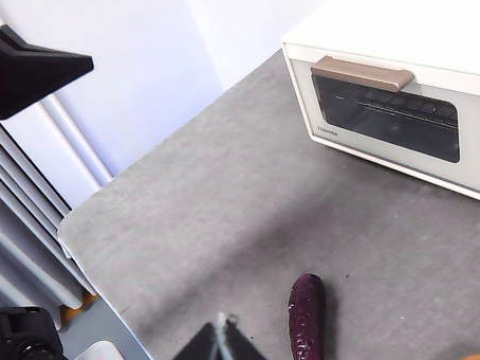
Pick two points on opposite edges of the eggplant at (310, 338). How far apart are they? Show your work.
True size: about 3.6 cm
Edge pixels: (290, 338), (322, 338)
Apparent size = 322 - 290 = 32 px
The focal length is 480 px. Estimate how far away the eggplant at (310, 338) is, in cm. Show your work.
Distance = focal length * true size / apparent size = 480 * 3.6 / 32 = 54.0 cm
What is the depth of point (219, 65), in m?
1.52
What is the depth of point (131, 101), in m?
1.50
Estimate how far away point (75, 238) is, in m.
0.89
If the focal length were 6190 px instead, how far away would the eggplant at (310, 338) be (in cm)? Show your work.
Distance = focal length * true size / apparent size = 6190 * 3.6 / 32 = 696.4 cm
